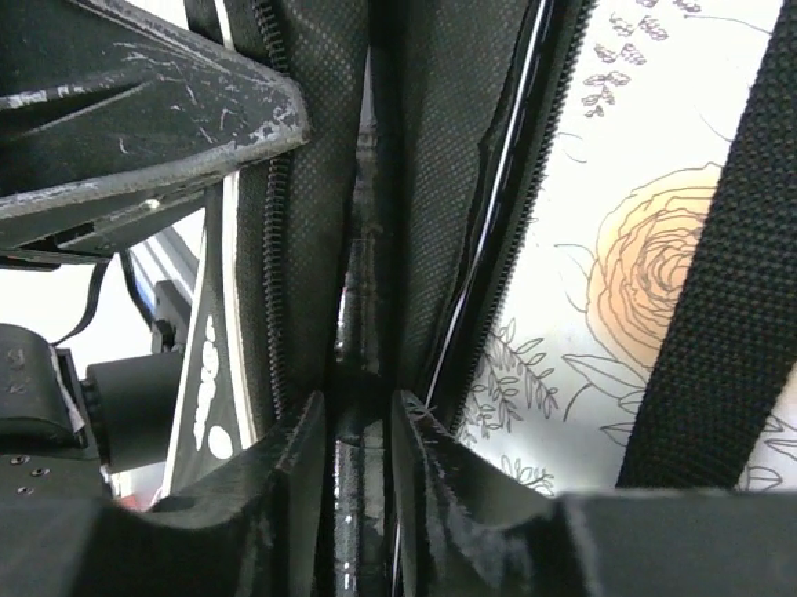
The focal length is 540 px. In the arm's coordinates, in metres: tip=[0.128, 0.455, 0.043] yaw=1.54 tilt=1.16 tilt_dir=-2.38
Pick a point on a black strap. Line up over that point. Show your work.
Black strap: pixel (728, 357)
Going straight down, the gripper lands at: (354, 407)
Error right in the picture ≈ 0.079 m
Error up in the picture ≈ 0.024 m
Picture right, in the arm's axes = (cos(yaw), sin(yaw)) = (cos(1.54), sin(1.54)) = (0.031, 1.000)
Picture up, in the arm's axes = (-sin(yaw), cos(yaw)) = (-1.000, 0.031)
Move = error right × picture right + error up × picture up = 0.079 × (0.031, 1.000) + 0.024 × (-1.000, 0.031) = (-0.022, 0.080) m
Goal = tip + move = (0.128, 0.455) + (-0.022, 0.080) = (0.106, 0.535) m
Length of the move = √((-0.022)² + 0.080²) = 0.083 m
Lined up already (within 0.02 m)? 0.083 ≥ 0.02, so no
